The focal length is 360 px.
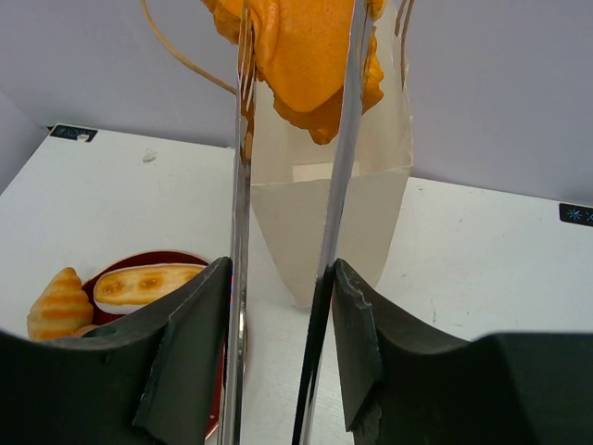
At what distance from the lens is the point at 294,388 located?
472 mm

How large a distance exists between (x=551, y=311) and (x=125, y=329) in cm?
56.0

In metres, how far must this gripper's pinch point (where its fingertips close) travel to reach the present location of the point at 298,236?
0.17

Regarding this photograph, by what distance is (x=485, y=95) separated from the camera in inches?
17.88

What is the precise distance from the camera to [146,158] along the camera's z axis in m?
0.71

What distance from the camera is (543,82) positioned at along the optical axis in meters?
0.42

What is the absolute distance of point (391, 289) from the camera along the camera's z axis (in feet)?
1.71

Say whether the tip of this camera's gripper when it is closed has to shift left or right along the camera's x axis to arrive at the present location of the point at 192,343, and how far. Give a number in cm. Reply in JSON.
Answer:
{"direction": "left", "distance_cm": 2.1}

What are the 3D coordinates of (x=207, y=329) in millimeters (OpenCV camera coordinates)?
(-27, 30, 108)

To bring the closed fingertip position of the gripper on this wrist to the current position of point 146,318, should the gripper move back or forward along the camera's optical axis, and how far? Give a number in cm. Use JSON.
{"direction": "back", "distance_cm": 6.3}

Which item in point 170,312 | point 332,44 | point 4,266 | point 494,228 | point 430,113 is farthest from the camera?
point 4,266

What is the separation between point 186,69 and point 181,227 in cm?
25.5

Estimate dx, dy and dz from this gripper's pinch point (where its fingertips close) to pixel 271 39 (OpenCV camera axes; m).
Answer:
(-0.006, -0.107, 0.024)

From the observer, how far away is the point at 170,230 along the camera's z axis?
0.62 m

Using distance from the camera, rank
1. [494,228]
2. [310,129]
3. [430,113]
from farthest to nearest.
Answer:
[494,228]
[430,113]
[310,129]

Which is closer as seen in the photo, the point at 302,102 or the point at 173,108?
the point at 302,102

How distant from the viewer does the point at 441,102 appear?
1.578 ft

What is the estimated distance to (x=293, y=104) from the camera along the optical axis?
18.5cm

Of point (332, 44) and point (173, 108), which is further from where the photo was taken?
point (173, 108)

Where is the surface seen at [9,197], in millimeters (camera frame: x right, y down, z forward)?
(-563, -61, 704)

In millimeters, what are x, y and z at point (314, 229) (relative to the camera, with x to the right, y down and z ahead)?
(15, 1, 311)

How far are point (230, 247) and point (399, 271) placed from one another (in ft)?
0.87

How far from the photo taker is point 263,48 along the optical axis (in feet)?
0.57

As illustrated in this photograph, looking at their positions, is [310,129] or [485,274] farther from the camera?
[485,274]

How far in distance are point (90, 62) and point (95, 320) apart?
1.397ft

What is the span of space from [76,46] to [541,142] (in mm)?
721

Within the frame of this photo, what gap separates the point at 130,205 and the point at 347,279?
0.63 meters
